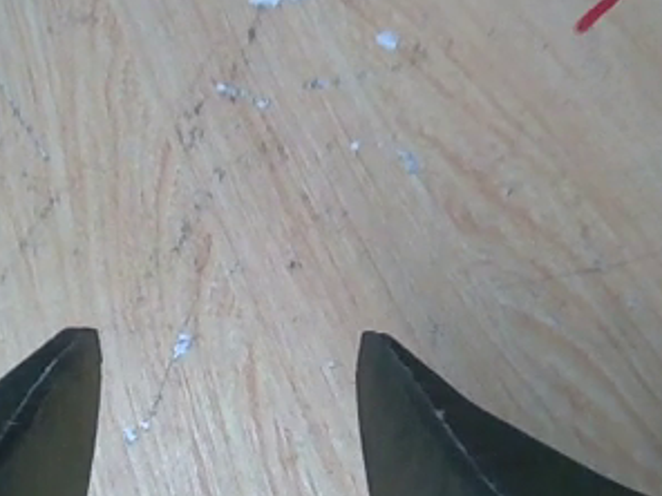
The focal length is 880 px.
Estimate how far from the lens the point at x=150, y=414 is. Answer: 24.7 cm
Would you say the point at x=486, y=342 sits under 36 cm away from the camera? Answer: yep
Please report the distance between the lens and the point at x=598, y=251. Answer: 22.9 cm
Need the farther of the point at x=596, y=432 and the point at x=133, y=159 from the camera. Answer: the point at x=133, y=159
What's the 3D distance the point at x=437, y=280 to the point at x=195, y=320? Answer: 7.0 cm
What's the distance between the point at x=486, y=342 and the point at x=150, y=414? Answer: 9.5 cm
distance camera the point at x=437, y=280 Answer: 23.7 cm
